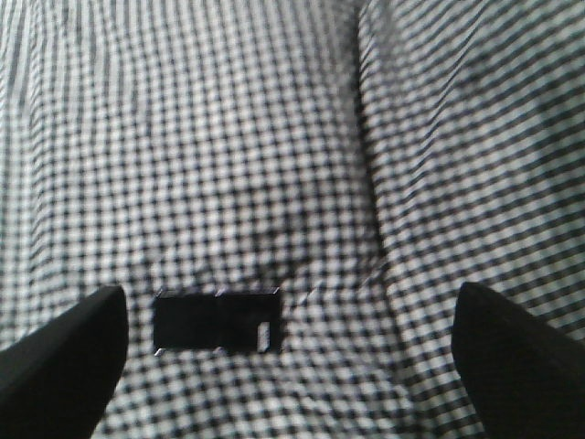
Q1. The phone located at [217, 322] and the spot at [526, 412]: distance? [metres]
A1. 0.506 m

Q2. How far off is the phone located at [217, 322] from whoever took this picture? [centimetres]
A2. 56.5 cm

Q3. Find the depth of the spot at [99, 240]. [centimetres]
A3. 58.7 cm

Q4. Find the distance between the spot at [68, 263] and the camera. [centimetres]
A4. 58.2 cm

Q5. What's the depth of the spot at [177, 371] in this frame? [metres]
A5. 0.554 m

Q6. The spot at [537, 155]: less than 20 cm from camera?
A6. no

